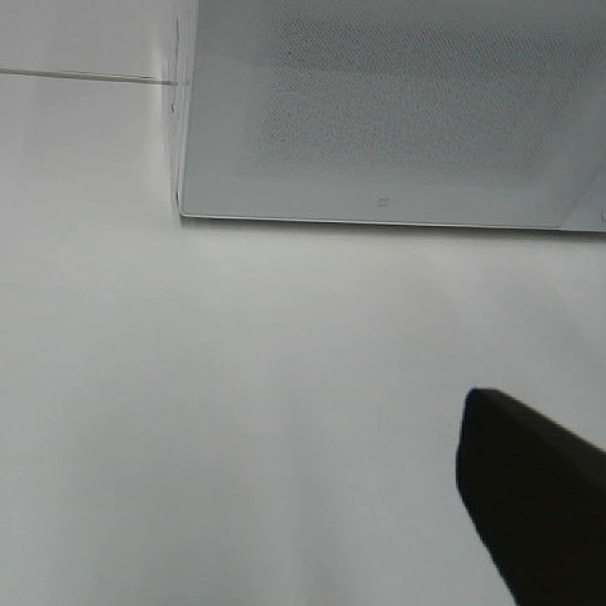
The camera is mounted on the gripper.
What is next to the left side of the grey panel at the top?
A plain whitish surface with a thin horizontal line across it is next to the panel's left side.
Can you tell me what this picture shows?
A plain pale grey-white surface with a grey panel that has a dotted mesh area at the top, and a dark, blurry shape coming in at the lower right.
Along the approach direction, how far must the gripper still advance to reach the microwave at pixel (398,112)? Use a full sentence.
The forward offset of the microwave at pixel (398,112) from the gripper's fingertips along the gripper's axis is 0.367 metres.
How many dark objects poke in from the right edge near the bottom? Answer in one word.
One
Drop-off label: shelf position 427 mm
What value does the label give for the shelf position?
427 mm
